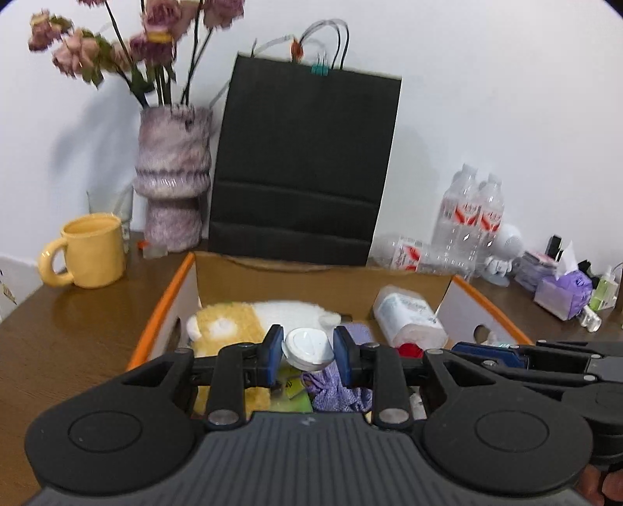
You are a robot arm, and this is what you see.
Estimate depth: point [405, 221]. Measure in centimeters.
56.9 cm
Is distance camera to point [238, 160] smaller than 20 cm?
no
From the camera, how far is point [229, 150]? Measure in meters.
0.388 m
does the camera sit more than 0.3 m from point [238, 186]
yes
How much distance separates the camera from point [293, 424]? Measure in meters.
0.057 m
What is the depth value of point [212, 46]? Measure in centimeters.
41.0 cm
